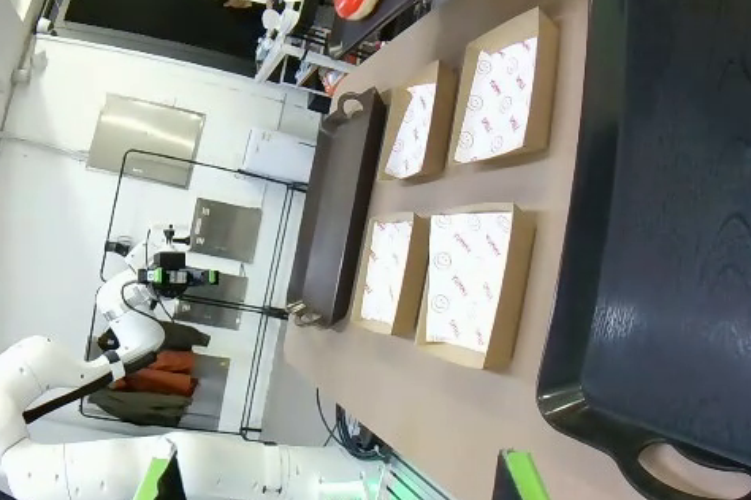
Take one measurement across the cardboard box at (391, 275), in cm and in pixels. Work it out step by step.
Physical size ≈ 15.0 cm
Opposite edges: (381, 333), (402, 213)
Apparent size = sqrt((402 - 381)^2 + (333 - 213)^2) = 122 px
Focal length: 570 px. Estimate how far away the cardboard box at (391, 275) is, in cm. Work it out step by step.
Distance from the camera = focal length * physical size / apparent size = 570 * 15.0 / 122 = 70.1 cm
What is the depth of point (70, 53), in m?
3.811
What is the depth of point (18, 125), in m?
3.752
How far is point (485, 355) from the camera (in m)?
0.473
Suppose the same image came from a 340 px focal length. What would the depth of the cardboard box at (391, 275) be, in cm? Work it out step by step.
Distance from the camera = focal length * physical size / apparent size = 340 * 15.0 / 122 = 41.8 cm
